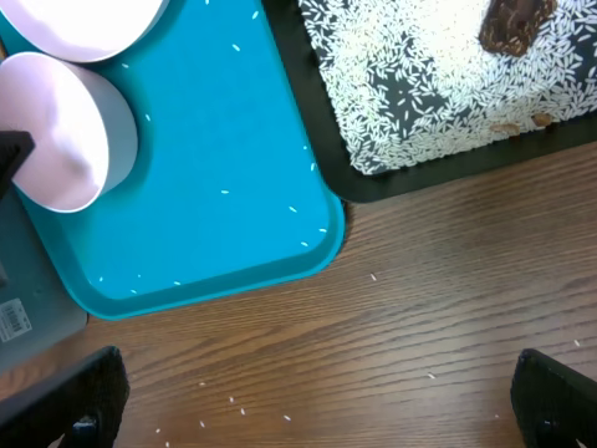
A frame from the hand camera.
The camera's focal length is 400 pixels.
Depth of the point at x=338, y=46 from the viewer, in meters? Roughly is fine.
0.26
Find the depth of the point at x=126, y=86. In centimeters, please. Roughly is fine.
33
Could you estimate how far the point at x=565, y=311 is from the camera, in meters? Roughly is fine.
0.27
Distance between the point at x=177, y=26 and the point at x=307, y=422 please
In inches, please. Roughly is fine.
14
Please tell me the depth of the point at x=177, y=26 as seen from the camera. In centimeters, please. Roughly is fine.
30
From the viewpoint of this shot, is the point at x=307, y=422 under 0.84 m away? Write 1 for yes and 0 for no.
1
